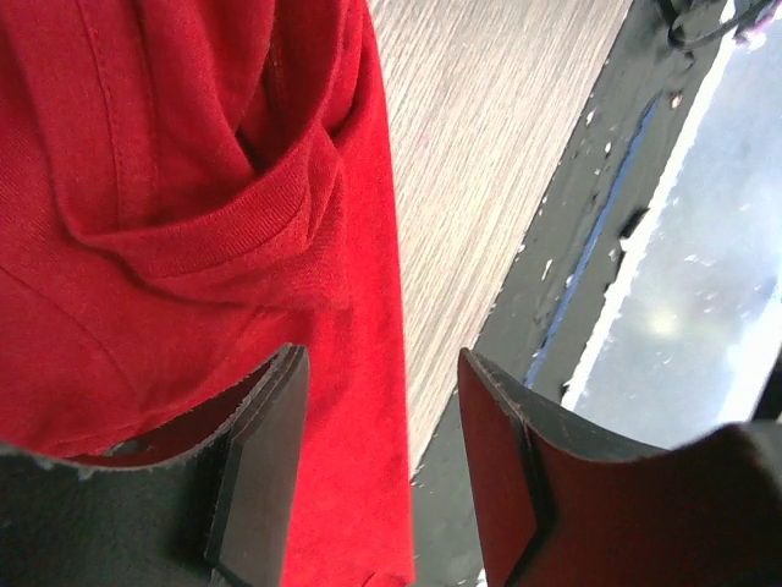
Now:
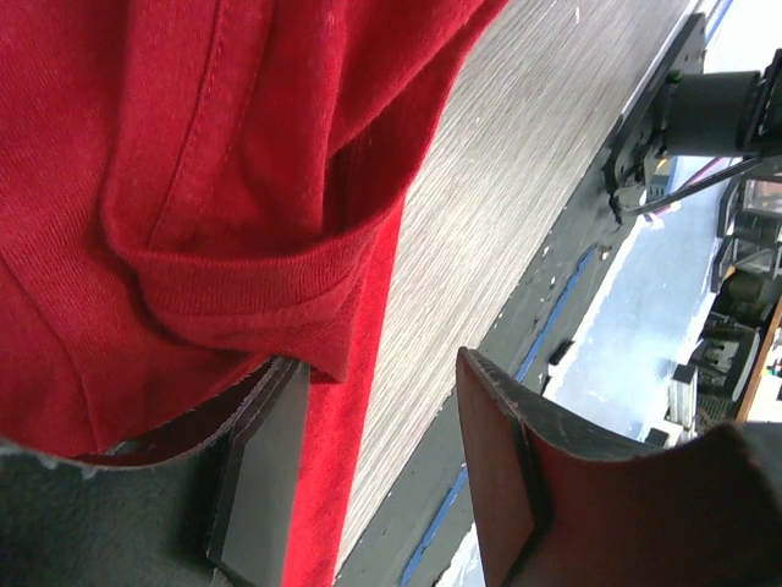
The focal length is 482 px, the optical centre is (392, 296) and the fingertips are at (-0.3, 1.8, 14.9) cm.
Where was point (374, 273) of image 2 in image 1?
[370, 194]
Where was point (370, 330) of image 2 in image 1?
[385, 248]
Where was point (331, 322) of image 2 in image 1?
[305, 254]
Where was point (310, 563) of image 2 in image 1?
[384, 459]
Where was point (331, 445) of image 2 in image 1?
[374, 358]
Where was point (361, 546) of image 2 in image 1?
[437, 439]
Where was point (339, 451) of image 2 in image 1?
[384, 362]
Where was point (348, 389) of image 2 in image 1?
[377, 306]
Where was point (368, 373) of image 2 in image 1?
[394, 289]
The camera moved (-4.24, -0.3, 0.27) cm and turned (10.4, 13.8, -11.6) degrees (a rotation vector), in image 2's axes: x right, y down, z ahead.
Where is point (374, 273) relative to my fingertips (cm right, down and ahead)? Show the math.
Same point in image 1: (370, 194)
Lens distortion: small
With the camera's turn undone = (370, 194) rotated by (-10.4, -13.8, 11.6) degrees = (265, 266)
Parallax in x = 265 - 374 = -109 px
Pixels from centre = 265 - 392 = -127 px
Depth = (focal length * move right - pixels from centre * move ahead) / parallax = (482 * (-4.24) - (-127) * 0.27) / (-109) = (-2043.68 - (-34.29)) / (-109) = -2009.39 / (-109) = 18.4 cm
Right of the camera = (x - centre x) * depth / focal length = (374 - 392) * 18.4 / 482 = -0.7 cm
Down from the camera = (y - centre y) * depth / focal length = (273 - 296) * 18.4 / 482 = -0.9 cm
Offset = (right, down, depth) - fingertips = (-0.7, -0.9, 18.4) - (-0.3, 1.8, 14.9) = (-0.4, -2.7, 3.5) cm
Between the fingers? no
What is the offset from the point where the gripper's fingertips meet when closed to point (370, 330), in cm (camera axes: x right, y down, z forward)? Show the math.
Same point in image 1: (385, 248)
Lens distortion: small
With the camera's turn undone = (385, 248) rotated by (-10.4, -13.8, 11.6) degrees = (268, 323)
Parallax in x = 268 - 370 = -102 px
Pixels from centre = 268 - 392 = -124 px
Depth = (focal length * move right - pixels from centre * move ahead) / parallax = (482 * (-4.24) - (-124) * 0.27) / (-102) = (-2043.68 - (-33.48)) / (-102) = -2010.2 / (-102) = 19.7 cm
Right of the camera = (x - centre x) * depth / focal length = (370 - 392) * 19.7 / 482 = -0.9 cm
Down from the camera = (y - centre y) * depth / focal length = (330 - 296) * 19.7 / 482 = 1.4 cm
Offset = (right, down, depth) - fingertips = (-0.9, 1.4, 19.7) - (-0.3, 1.8, 14.9) = (-0.6, -0.4, 4.8) cm
Between the fingers? no
